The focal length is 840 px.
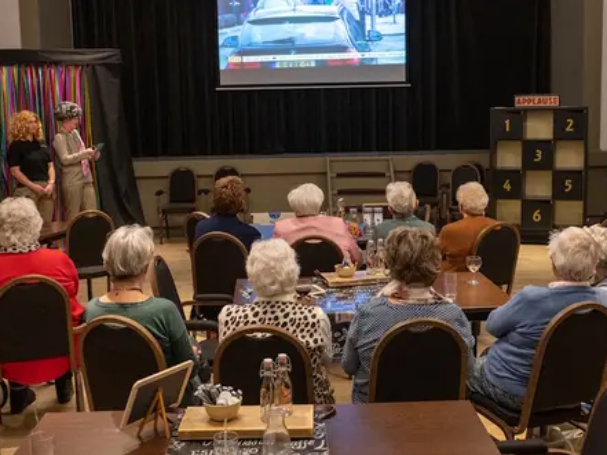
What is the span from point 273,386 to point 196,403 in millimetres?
729

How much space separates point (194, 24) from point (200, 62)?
54cm

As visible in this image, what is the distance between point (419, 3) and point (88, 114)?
197 inches

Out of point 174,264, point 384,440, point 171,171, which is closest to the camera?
point 384,440

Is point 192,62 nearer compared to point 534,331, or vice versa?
point 534,331

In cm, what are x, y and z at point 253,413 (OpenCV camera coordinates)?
(-15, 56, 255)

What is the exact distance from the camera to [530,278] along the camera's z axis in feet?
26.0

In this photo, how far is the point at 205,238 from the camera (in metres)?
5.23

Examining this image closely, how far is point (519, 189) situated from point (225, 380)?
24.2 feet

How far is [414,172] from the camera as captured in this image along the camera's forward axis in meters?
10.6

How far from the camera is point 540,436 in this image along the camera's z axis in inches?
161

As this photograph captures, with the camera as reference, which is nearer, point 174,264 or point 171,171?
point 174,264

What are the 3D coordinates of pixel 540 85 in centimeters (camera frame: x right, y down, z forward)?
(340, -204, 1202)

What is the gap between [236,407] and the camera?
2.49 metres

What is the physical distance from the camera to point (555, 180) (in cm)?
968

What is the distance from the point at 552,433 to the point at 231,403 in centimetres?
220

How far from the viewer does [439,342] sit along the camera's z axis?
3.08 metres

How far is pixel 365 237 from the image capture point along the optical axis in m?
5.92

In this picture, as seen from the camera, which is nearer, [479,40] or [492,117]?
[492,117]

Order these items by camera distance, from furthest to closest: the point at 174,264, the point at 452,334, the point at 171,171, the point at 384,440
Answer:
the point at 171,171, the point at 174,264, the point at 452,334, the point at 384,440

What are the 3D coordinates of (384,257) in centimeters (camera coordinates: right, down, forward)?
(32, 12, 334)

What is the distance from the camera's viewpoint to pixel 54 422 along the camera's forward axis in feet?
8.72

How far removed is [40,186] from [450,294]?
15.2 ft
